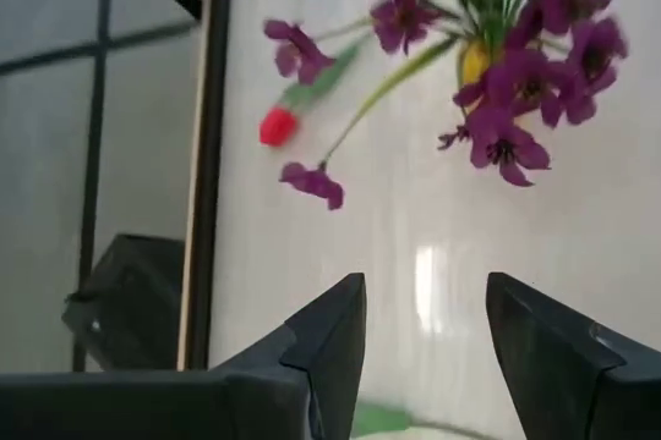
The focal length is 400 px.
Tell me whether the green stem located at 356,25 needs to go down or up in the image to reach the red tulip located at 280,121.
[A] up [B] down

[B] down

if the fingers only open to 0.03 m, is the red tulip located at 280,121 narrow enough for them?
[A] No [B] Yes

[A] No

